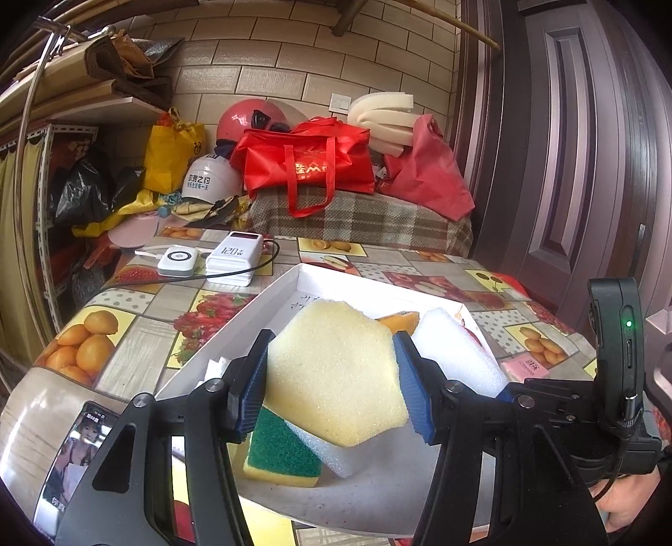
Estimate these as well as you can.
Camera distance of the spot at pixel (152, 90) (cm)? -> 57.4 cm
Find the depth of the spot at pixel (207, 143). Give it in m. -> 0.837 m
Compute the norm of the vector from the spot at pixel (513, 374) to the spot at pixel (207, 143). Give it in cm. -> 112.1 cm
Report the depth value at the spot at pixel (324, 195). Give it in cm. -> 68.9 cm
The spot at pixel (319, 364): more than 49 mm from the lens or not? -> yes
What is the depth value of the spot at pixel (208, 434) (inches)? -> 2.1 in
